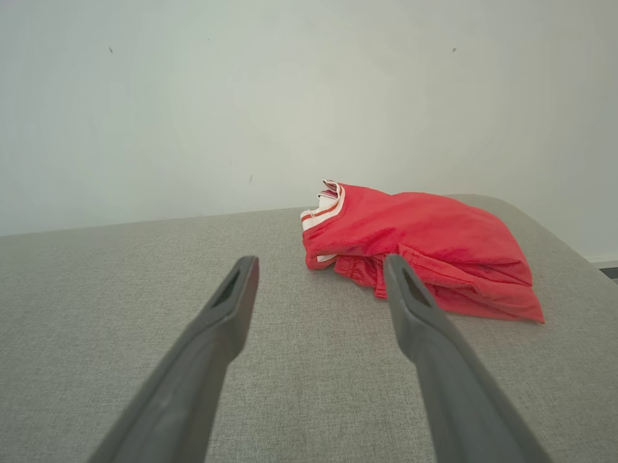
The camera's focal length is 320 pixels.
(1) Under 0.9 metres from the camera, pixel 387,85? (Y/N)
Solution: Y
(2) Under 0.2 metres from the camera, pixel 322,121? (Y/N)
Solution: N
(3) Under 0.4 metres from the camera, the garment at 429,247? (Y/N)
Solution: Y
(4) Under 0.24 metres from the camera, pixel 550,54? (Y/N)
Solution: N
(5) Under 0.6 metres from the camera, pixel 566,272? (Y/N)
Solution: Y
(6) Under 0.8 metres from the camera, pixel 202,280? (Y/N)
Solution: Y
